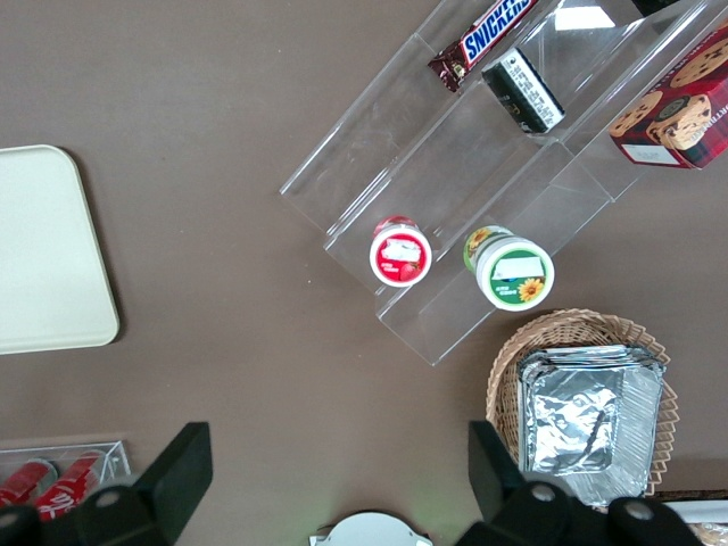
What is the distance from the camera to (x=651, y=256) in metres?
0.56

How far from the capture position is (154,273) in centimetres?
57.6

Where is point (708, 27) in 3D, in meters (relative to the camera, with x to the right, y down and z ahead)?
(0.285, -0.207, 0.367)

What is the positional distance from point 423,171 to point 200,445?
1.485 feet

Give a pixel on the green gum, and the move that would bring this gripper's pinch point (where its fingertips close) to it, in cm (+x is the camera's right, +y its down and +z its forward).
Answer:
[513, 270], offset (11.6, -5.6, 16.7)

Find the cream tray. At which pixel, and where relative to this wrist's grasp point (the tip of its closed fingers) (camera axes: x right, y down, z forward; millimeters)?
[46,251], offset (-414, -82, 414)

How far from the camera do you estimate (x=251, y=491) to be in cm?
66.9

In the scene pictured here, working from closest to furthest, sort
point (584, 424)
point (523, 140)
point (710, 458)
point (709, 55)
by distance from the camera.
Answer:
point (709, 55), point (523, 140), point (584, 424), point (710, 458)

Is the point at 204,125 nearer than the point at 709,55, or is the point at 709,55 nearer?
the point at 709,55

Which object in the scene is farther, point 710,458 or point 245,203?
point 710,458

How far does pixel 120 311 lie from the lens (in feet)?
1.94

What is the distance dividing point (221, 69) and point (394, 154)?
223 millimetres

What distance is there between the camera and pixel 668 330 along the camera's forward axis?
582 mm

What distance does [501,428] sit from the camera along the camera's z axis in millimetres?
570

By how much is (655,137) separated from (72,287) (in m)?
0.67

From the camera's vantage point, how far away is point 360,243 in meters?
0.56

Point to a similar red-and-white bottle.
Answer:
[398,254]

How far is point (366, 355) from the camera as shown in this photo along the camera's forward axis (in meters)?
0.60

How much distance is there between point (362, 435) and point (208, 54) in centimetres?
53.6

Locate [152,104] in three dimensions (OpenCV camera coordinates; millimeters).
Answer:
(-257, -202, 517)
